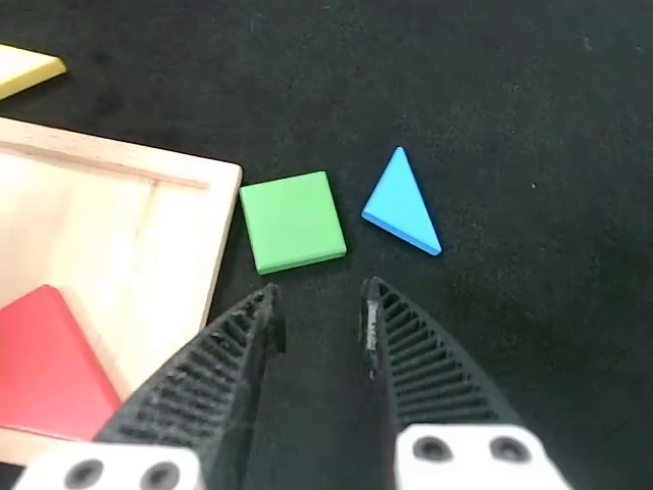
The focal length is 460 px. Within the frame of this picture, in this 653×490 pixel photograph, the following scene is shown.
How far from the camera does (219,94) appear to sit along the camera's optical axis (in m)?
0.209

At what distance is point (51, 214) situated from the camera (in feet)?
0.611

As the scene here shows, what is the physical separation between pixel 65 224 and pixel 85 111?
0.171ft

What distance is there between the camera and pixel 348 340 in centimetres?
17.7

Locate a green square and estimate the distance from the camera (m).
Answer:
(293,221), 0.182 m

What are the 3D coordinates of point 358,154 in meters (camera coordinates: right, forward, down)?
(0.017, 0.203, -0.036)

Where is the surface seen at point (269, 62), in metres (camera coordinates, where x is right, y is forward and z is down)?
(-0.024, 0.216, -0.081)

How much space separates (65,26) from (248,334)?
0.630 feet

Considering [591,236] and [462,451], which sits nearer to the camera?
[462,451]

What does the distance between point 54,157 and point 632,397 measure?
24.8 centimetres

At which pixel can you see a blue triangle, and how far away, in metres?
(403, 204), 0.187 metres

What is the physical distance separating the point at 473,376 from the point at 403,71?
160 mm

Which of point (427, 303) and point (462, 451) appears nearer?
point (462, 451)

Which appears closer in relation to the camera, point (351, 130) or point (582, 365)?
point (582, 365)

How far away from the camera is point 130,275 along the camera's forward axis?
0.180 metres

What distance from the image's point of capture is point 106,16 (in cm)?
21.9

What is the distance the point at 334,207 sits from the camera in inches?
7.27

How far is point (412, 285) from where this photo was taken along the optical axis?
0.185 meters

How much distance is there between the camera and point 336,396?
17.1cm
